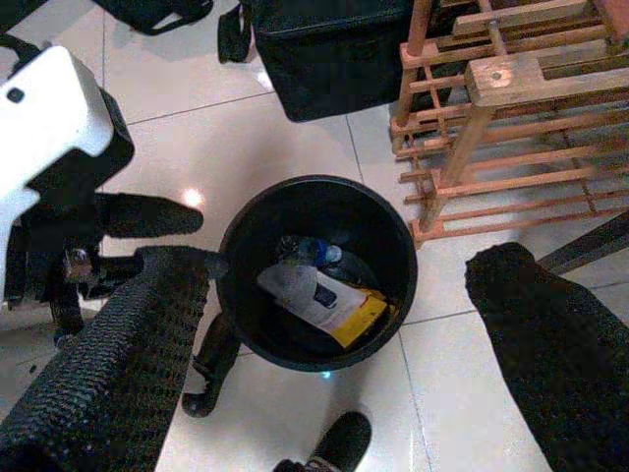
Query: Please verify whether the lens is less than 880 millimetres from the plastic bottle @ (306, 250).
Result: yes
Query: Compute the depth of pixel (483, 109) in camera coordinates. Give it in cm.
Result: around 32.5 centimetres
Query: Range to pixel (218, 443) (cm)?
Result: around 64.4 centimetres
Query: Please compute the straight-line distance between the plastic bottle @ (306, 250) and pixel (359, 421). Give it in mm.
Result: around 276 millimetres
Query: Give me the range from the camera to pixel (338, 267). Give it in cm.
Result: around 68.9 centimetres
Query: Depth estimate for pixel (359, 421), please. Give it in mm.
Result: around 609 millimetres
